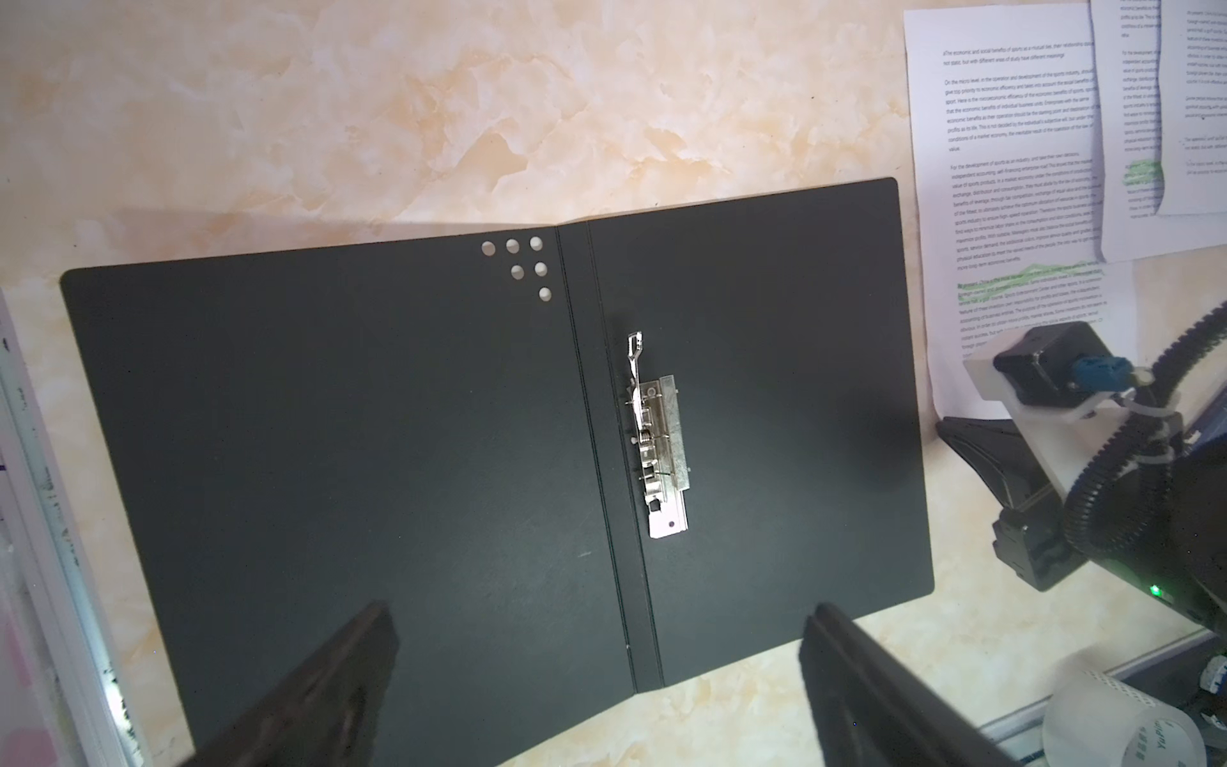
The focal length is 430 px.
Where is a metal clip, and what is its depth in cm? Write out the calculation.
Position in the image: (654, 395)
Edges: (633, 437), (681, 430)
Span in the image = √((681 − 633)² + (437 − 430)²) = 49 px
Real span ≈ 3.1 cm
Distance from the camera = focal length × real span ÷ span in the image = 430 × 3.1 ÷ 49 = 27.2 cm
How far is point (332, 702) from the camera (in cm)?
7.3
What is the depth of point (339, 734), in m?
0.08
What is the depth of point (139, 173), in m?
0.23
